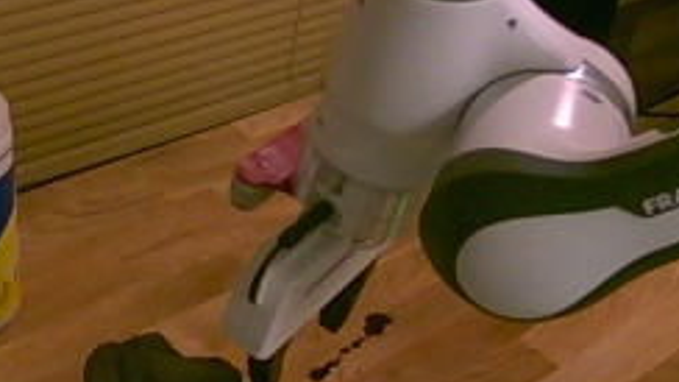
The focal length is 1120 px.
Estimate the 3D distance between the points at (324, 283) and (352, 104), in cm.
13.5
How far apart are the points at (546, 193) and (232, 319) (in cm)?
23.3
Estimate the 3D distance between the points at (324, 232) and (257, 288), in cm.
6.0
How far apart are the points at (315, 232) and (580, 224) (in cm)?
18.9
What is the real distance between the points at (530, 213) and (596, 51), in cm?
14.2
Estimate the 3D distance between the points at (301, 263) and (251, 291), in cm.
3.4
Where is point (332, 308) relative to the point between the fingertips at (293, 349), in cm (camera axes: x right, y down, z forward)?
3.0, -3.0, 1.2
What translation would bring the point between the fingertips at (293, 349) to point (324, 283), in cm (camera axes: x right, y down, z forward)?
1.5, -6.2, -12.4
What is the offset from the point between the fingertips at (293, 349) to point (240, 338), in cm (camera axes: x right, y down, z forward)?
-3.8, -2.9, -13.9
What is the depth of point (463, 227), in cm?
55.1
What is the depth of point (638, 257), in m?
0.535
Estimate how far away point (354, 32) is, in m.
0.609
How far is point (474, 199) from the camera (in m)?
0.547
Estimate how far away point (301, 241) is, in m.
0.657
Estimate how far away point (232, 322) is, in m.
0.688
